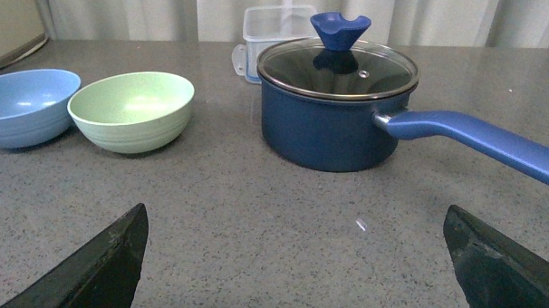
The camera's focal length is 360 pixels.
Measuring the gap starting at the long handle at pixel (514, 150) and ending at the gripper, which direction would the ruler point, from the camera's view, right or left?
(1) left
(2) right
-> (1)
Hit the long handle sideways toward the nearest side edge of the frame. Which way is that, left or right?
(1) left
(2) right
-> (2)
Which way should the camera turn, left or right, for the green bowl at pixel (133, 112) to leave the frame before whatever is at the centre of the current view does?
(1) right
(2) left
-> (1)
